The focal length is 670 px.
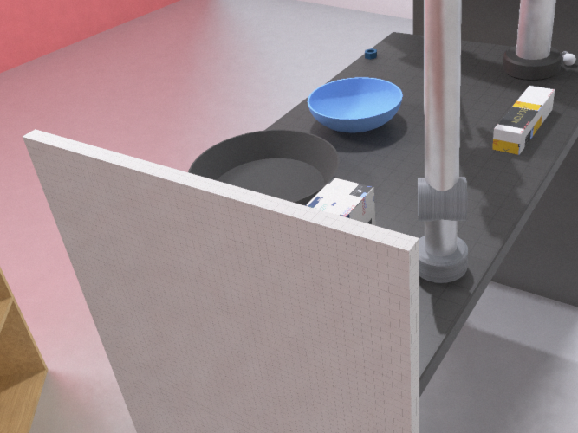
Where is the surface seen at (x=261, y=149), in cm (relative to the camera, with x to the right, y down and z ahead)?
(-4.7, -11.5, 115.2)

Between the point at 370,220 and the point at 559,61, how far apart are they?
2.043ft

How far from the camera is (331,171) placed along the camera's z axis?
1.055 meters

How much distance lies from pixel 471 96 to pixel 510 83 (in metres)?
0.093

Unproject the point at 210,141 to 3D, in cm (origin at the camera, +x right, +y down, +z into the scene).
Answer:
(-34.3, -32.6, 293.5)

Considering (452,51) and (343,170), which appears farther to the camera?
(343,170)

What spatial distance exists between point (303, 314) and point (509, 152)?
1.811 ft

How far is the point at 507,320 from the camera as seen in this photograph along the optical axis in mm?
1865

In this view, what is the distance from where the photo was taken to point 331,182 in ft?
3.079

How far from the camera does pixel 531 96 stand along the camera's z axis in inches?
45.54

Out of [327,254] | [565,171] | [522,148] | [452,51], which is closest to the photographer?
[327,254]

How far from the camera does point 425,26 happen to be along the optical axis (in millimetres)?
750

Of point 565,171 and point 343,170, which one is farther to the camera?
point 565,171

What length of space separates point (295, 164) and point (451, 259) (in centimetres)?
37.6

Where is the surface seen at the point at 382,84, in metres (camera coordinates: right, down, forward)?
(0.176, -0.248, 1.255)

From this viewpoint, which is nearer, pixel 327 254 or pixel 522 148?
pixel 327 254

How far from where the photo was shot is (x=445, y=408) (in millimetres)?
1650

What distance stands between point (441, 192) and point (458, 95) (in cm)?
11.4

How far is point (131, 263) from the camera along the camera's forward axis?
2.827ft

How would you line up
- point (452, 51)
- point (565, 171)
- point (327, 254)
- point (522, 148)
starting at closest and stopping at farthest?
point (327, 254) < point (452, 51) < point (522, 148) < point (565, 171)

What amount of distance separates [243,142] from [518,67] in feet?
1.862

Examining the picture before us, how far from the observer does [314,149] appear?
111.5 cm

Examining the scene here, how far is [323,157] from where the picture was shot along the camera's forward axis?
1.096 m
